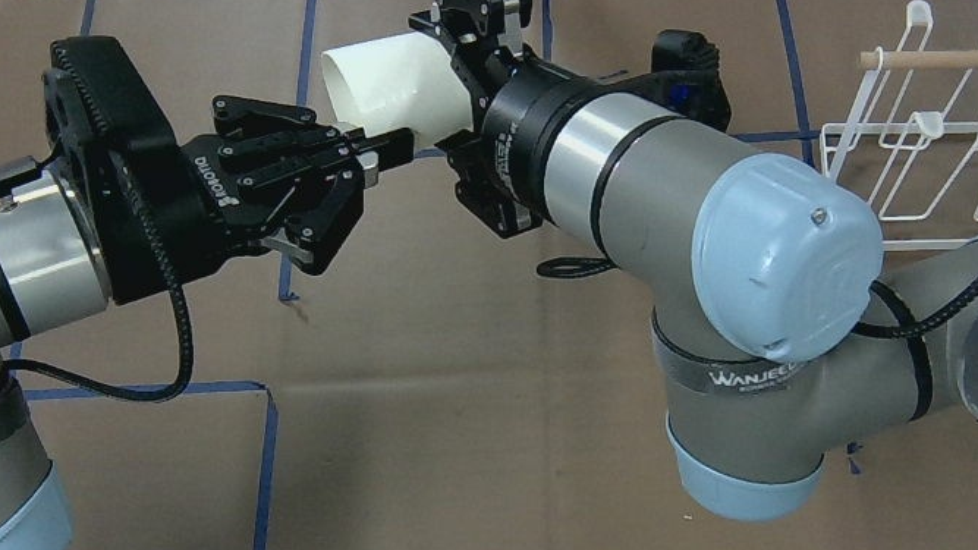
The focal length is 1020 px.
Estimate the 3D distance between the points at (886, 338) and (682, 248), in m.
0.128
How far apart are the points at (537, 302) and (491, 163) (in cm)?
38.3
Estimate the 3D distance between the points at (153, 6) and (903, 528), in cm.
91.0
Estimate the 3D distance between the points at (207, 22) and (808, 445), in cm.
86.2
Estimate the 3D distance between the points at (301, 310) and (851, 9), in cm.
62.5
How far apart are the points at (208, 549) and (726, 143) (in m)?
0.580
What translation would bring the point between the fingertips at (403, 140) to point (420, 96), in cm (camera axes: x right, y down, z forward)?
1.1, -2.3, -1.0
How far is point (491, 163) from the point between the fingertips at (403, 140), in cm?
9.0
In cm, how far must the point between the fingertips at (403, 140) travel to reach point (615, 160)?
18.5
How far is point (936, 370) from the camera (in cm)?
48.7
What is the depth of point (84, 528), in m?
0.852
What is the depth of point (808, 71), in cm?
100.1
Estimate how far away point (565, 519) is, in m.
0.831
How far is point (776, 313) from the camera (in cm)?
39.9
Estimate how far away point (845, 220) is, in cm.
39.7
